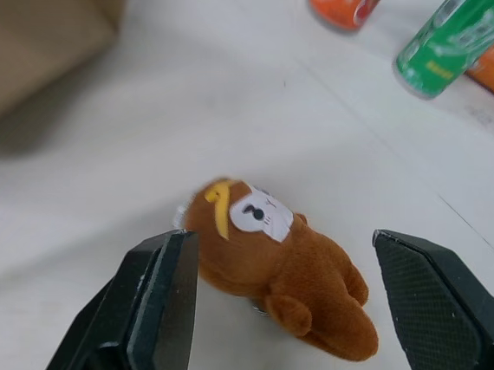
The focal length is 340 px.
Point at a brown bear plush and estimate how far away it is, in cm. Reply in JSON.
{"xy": [278, 262], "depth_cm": 15.3}
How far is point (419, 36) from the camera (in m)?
0.296
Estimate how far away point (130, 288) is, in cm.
6.6
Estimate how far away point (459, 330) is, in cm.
6.4
